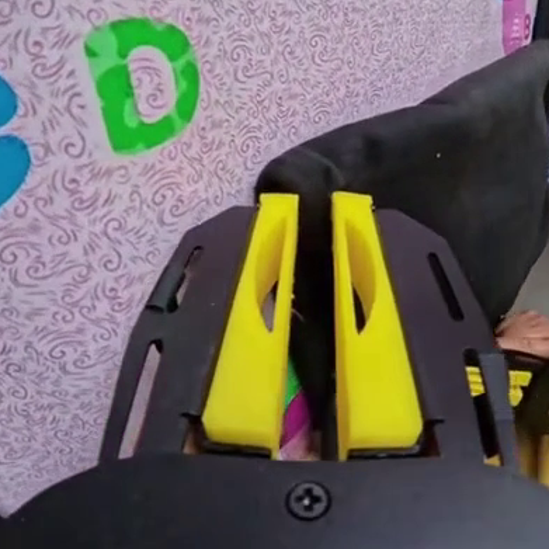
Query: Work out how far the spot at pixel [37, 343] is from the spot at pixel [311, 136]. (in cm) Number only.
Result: 14.1
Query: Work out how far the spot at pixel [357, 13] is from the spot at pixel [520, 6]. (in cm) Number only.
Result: 37.6
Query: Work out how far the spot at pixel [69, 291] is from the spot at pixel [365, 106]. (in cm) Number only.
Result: 17.0
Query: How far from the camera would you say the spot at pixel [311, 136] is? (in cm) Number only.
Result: 17.4
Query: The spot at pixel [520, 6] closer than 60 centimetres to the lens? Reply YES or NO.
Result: YES
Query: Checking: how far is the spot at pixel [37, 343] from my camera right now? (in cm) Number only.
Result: 11.0
